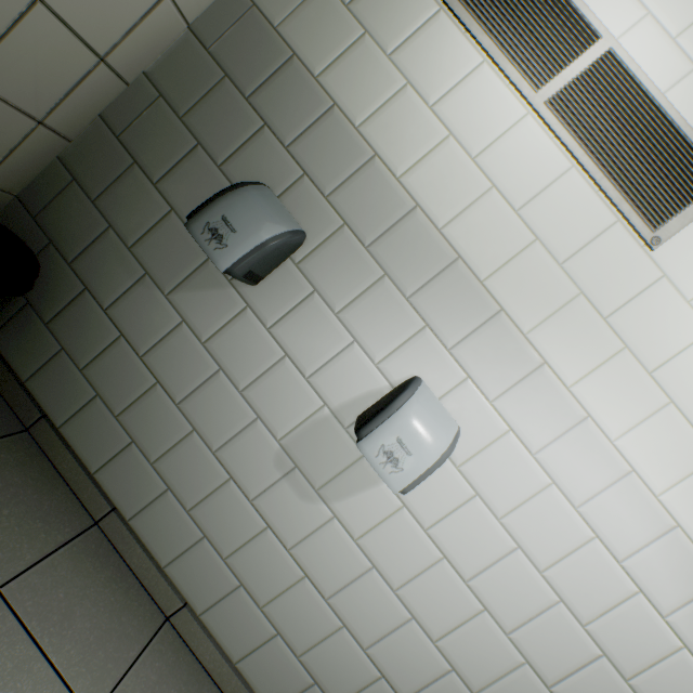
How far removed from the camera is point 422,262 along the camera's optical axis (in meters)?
1.31

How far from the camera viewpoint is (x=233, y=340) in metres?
1.40

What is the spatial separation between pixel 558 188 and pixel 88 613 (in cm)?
228

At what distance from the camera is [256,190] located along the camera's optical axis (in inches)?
48.9

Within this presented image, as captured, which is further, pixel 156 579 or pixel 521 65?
pixel 156 579

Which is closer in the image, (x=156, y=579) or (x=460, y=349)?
(x=460, y=349)

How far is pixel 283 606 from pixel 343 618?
252 mm

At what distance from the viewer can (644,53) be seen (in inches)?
47.3

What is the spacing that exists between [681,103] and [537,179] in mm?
523

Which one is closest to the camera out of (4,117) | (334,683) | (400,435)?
(400,435)

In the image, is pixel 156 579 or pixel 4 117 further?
pixel 156 579

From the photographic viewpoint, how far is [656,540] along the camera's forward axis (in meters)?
1.26

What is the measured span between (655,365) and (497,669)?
1296 mm

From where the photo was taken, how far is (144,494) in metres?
1.47

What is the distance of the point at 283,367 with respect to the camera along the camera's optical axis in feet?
4.53

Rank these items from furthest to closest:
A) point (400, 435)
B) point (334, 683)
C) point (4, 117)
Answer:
point (334, 683)
point (4, 117)
point (400, 435)

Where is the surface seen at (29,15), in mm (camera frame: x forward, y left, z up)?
(1053, 962, 1005)

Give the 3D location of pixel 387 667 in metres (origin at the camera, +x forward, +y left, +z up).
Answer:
(1.39, -0.16, -1.28)

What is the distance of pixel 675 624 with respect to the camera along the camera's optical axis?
127 cm

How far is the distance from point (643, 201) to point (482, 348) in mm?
738

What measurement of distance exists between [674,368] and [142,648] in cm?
221

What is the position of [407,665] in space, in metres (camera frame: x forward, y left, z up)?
(1.38, -0.24, -1.27)

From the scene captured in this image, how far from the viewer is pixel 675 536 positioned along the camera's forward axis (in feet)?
4.11
